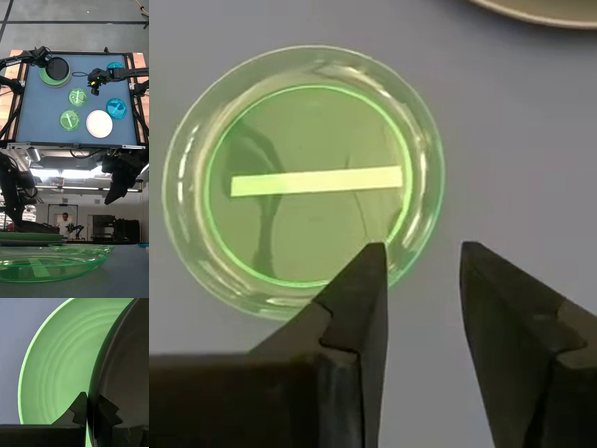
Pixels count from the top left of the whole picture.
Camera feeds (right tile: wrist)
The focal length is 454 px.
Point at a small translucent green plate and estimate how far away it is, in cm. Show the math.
Position in the image: (302, 178)
Edges: (166, 221), (437, 133)
Span in the image = sqrt((437 - 166)^2 + (221 - 133)^2) = 285 px
Physical span ≈ 16.3 cm
Distance = focal length * physical span / span in the image = 454 * 16.3 / 285 = 26.0 cm
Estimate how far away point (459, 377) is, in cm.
22.4
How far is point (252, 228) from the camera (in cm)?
25.3
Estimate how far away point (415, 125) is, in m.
0.258
